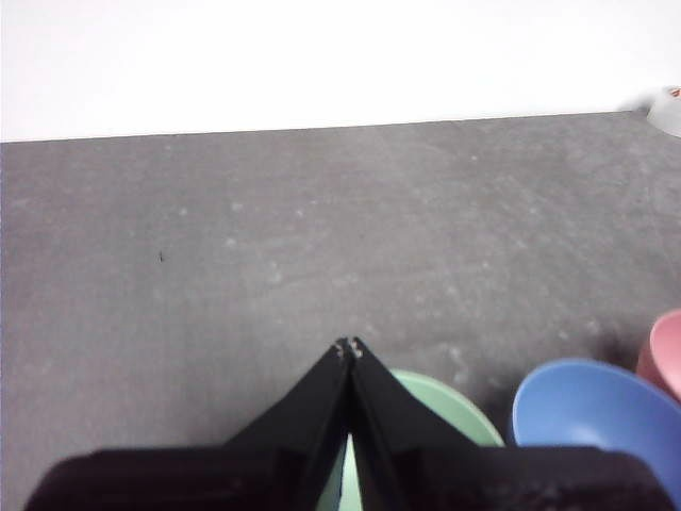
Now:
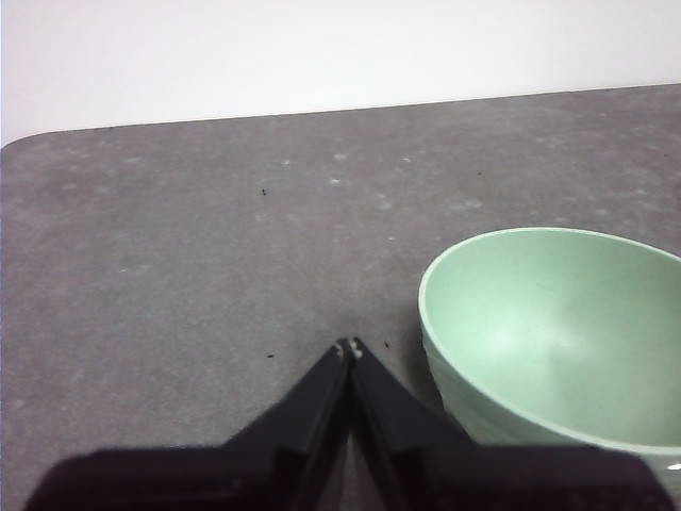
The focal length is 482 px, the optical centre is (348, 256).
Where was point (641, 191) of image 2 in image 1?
[486, 264]
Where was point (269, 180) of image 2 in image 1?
[167, 239]
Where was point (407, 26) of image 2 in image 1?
[304, 57]
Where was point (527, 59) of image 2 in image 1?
[416, 91]
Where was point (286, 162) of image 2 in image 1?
[184, 212]
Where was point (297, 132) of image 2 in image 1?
[194, 164]
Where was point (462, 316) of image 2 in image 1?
hidden
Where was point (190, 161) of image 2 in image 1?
[84, 206]
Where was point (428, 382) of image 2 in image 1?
hidden
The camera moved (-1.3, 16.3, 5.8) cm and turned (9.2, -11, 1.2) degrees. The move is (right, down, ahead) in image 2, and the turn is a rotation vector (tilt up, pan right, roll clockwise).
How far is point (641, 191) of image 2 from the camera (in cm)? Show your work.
In image 1: (486, 264)
Lens distortion: small
Without the rotation = (486, 264) rotated by (-9.2, 11, -1.2) degrees = (598, 342)
Shift in y = 342 - 191 = 151 px
Pixels from centre = 342 - 256 = 86 px
Depth = (focal length * move down - pixels from centre * move ahead) / shift = (482 * 16.3 - 86 * 5.8) / 151 = (7856.6 - 498.8) / 151 = 7357.8 / 151 = 48.7 cm
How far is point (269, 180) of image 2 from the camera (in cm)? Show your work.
In image 1: (167, 239)
Lens distortion: small
Without the rotation = (167, 239) rotated by (-9.2, 11, -1.2) degrees = (266, 319)
Shift in y = 319 - 180 = 139 px
Pixels from centre = 319 - 256 = 63 px
Depth = (focal length * move down - pixels from centre * move ahead) / shift = (482 * 16.3 - 63 * 5.8) / 139 = (7856.6 - 365.4) / 139 = 7491.2 / 139 = 53.9 cm
